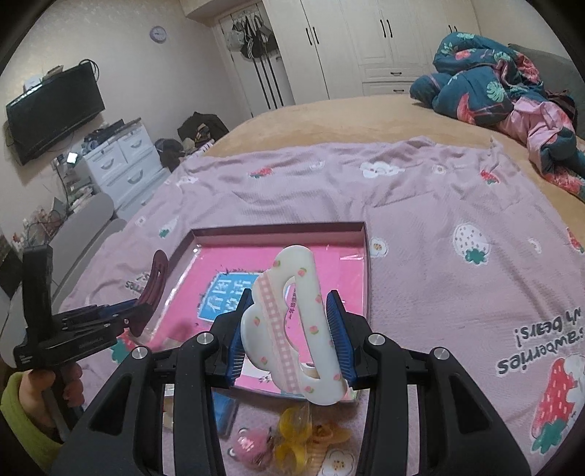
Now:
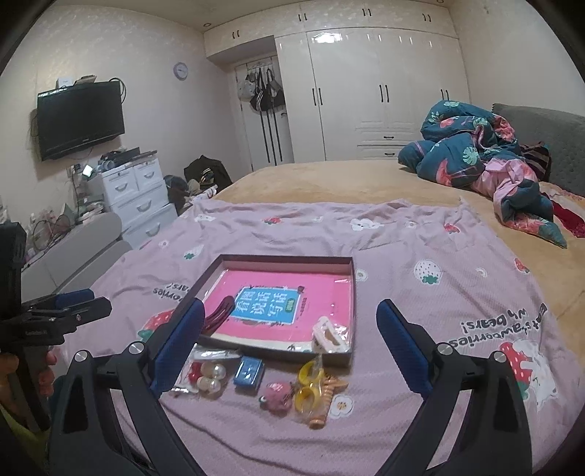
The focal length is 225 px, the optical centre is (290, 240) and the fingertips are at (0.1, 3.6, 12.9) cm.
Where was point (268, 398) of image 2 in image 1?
[237, 455]
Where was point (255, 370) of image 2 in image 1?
[223, 413]
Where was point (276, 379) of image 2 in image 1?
[253, 420]
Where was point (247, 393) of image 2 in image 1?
[218, 435]
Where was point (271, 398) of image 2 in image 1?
[240, 456]
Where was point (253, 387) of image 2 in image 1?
[222, 432]
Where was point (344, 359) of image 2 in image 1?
[346, 401]
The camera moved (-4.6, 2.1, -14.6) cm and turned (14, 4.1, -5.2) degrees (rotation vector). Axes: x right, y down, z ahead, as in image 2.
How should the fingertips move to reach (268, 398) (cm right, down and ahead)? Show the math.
Same point in image 1: (237, 455)
Lens distortion: too large to triangulate
Depth ≈ 22.0 cm
Right of the camera ≈ -2.6 cm
Down from the camera ≈ 19.0 cm
From the fingertips = (right, down, depth) - fingertips = (-2.6, 19.0, 22.0) - (0.1, 3.6, 12.9) = (-2.7, 15.4, 9.1) cm
If I closed now, would that point be between the fingertips? no
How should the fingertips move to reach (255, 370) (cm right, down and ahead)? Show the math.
Same point in image 1: (223, 413)
Lens distortion: too large to triangulate
Depth ≈ 25.8 cm
Right of the camera ≈ -4.6 cm
Down from the camera ≈ 17.1 cm
From the fingertips = (right, down, depth) - fingertips = (-4.6, 17.1, 25.8) - (0.1, 3.6, 12.9) = (-4.7, 13.5, 12.9) cm
If I closed now, would that point be between the fingertips? no
